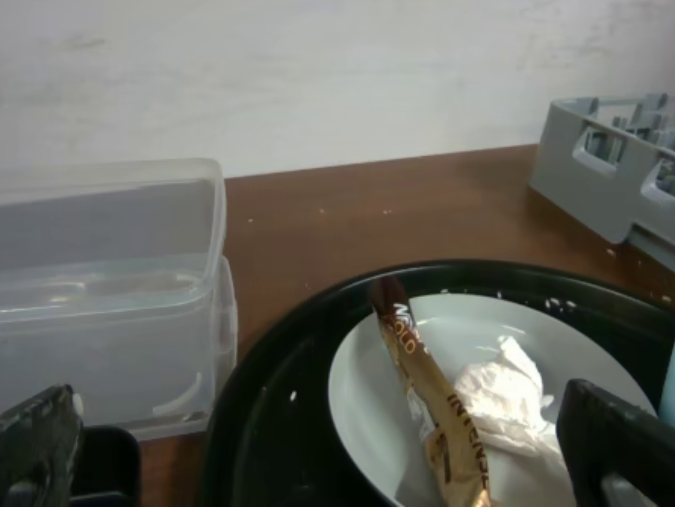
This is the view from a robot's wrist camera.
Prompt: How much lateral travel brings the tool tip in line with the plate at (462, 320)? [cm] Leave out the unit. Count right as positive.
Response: 10.5

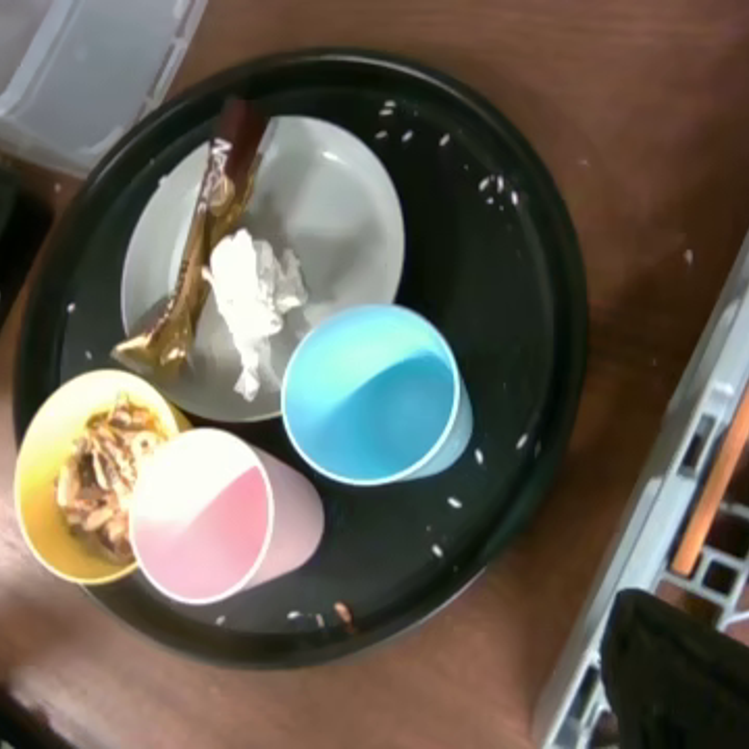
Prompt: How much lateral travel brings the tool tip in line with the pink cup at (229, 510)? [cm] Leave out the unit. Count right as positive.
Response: -2.9

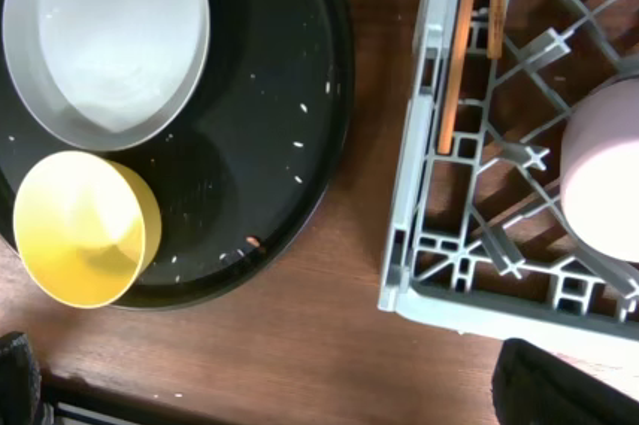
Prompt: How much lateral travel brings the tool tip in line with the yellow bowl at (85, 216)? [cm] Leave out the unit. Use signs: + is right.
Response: -15.4

